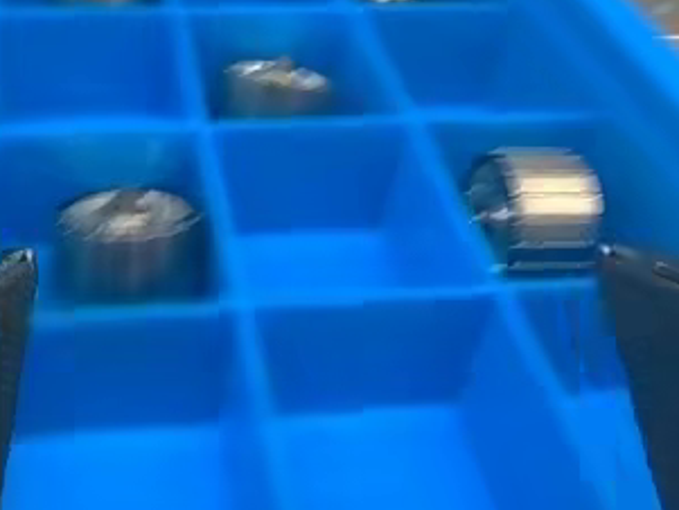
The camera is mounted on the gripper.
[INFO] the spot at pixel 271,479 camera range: 147 mm
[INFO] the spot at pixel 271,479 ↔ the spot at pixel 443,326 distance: 53 mm
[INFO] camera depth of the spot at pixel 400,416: 191 mm
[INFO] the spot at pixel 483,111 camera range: 273 mm
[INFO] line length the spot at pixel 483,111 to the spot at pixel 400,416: 117 mm
